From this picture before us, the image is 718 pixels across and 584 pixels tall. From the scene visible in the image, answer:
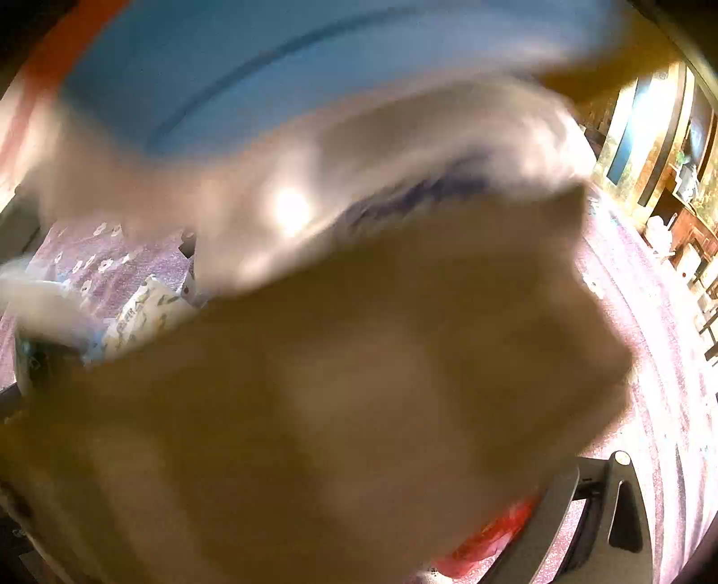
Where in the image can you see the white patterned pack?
(144, 315)

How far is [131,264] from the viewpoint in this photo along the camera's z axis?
162 millimetres

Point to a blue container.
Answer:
(251,68)
